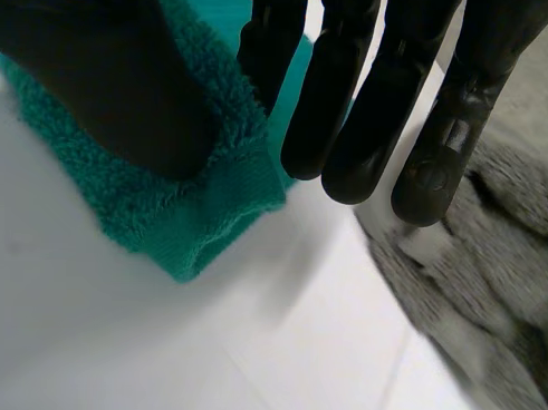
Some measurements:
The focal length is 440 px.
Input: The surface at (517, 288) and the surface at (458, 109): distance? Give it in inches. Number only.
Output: 4.8
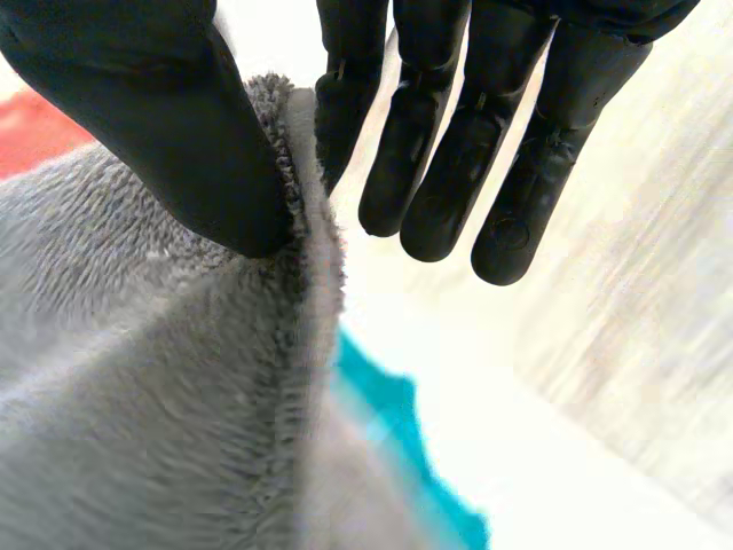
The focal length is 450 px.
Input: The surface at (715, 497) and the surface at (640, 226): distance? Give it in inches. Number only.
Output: 12.9
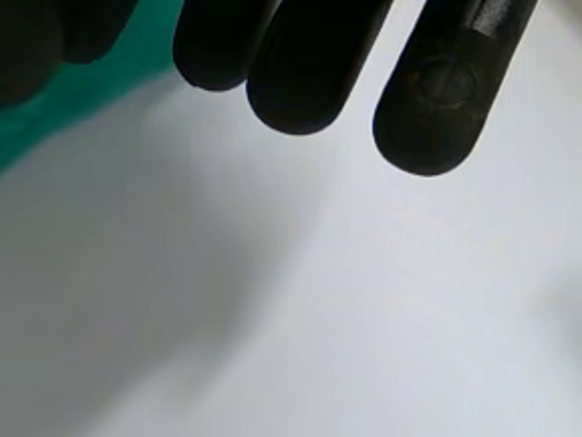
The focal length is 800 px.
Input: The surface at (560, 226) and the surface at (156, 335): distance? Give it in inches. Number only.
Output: 8.2
